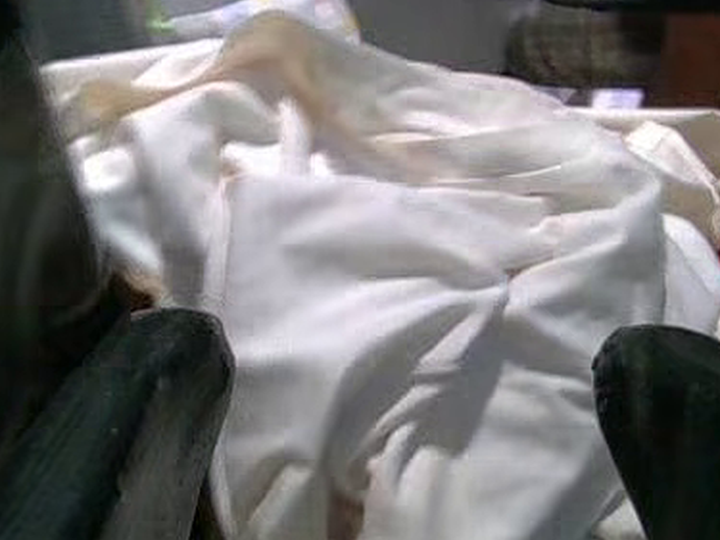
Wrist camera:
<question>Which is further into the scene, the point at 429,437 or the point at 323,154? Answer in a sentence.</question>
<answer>Ranking the point at 429,437 and the point at 323,154 by depth, the farther comes out as the point at 323,154.</answer>
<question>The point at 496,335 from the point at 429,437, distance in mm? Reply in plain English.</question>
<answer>Straight-line distance, the point at 496,335 to the point at 429,437: 38 mm.</answer>
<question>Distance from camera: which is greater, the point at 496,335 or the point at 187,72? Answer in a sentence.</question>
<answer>Between the point at 496,335 and the point at 187,72, the more distant from the lens is the point at 187,72.</answer>
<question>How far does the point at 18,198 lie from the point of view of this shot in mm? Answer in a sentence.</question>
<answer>Measured from the camera, the point at 18,198 is 252 mm away.</answer>
